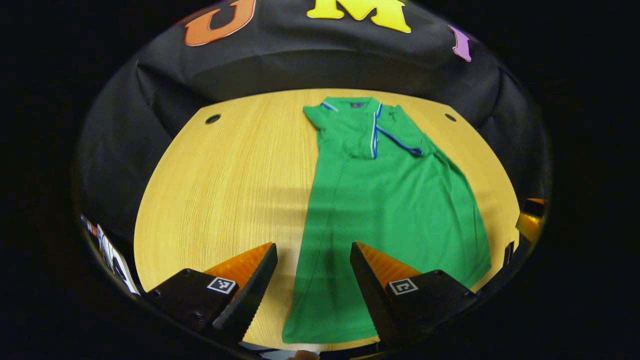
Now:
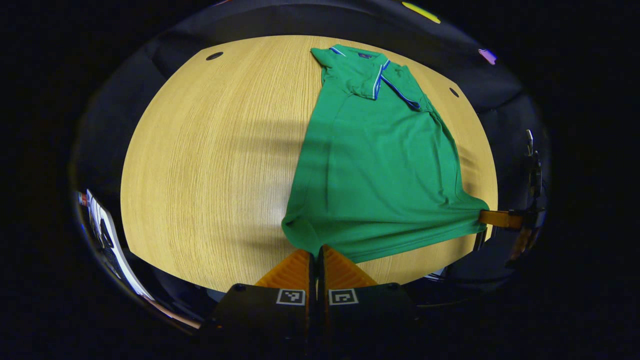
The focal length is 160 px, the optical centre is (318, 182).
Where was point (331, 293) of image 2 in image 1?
on the gripper
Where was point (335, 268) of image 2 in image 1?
on the gripper
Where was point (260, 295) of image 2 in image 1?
on the gripper
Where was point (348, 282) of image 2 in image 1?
on the gripper
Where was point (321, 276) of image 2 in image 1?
on the gripper
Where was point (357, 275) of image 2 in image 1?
on the gripper
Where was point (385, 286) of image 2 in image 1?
on the gripper
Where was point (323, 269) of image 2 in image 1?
on the gripper
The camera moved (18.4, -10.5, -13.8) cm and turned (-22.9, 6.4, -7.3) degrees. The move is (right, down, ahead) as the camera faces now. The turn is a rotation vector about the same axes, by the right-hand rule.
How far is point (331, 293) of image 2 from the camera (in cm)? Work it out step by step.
Match in image 1: it moves with the camera, so can't triangulate
Estimated depth ≈ 6.4 cm
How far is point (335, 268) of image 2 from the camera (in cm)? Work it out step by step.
Match in image 1: it moves with the camera, so can't triangulate
Estimated depth ≈ 9.9 cm
